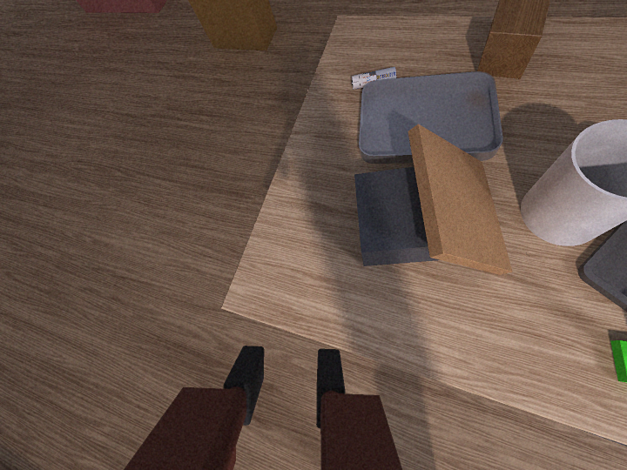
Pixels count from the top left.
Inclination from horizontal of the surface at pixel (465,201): 46 deg
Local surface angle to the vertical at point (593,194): 0 deg
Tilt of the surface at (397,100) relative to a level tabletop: 0 deg
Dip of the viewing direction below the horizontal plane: 66 deg
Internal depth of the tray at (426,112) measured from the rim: 1.7 cm
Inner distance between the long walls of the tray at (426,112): 14.0 cm
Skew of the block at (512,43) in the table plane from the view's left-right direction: 68 deg
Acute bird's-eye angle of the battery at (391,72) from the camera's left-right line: 4 deg
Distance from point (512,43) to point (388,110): 17.8 cm
